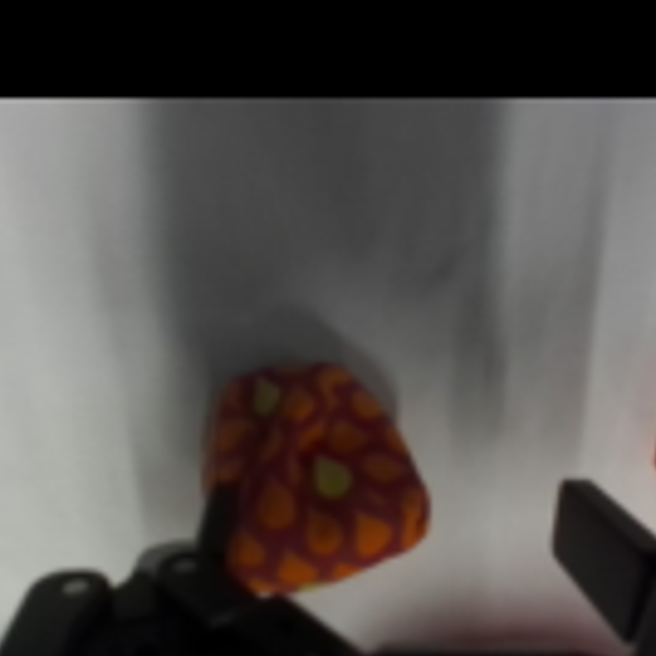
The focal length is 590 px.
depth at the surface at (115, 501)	20.1 cm
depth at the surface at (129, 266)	18.7 cm
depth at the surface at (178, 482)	20.2 cm
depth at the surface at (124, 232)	18.5 cm
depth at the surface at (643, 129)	19.5 cm
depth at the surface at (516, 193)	19.5 cm
